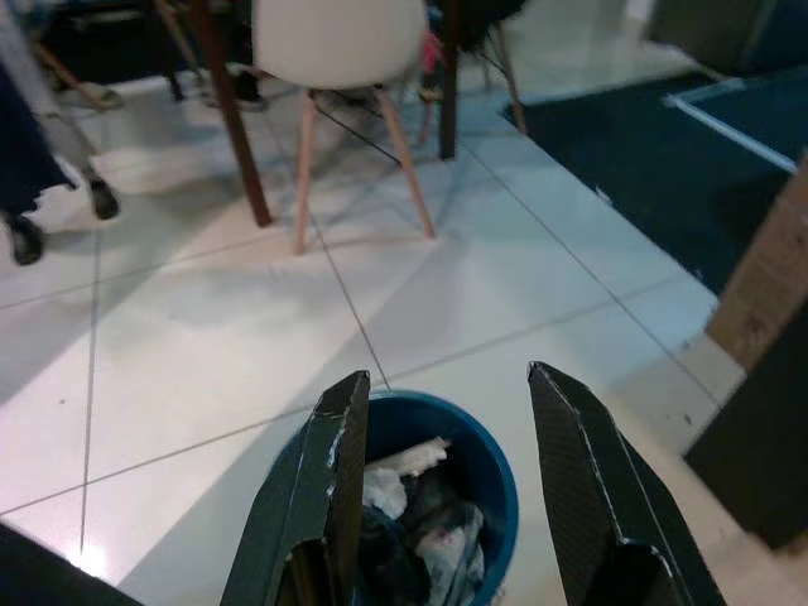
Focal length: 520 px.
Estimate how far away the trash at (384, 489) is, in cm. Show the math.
Actual span ≈ 5.4 cm
Edge pixels: (384, 469), (384, 513)
Span in pixels = 513 − 469 = 44 px
Depth = focal length × actual span ÷ span in pixels = 520 × 5.4 ÷ 44 = 63.8 cm
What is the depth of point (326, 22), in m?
0.91
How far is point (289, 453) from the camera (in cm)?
8.3
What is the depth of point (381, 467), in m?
0.68
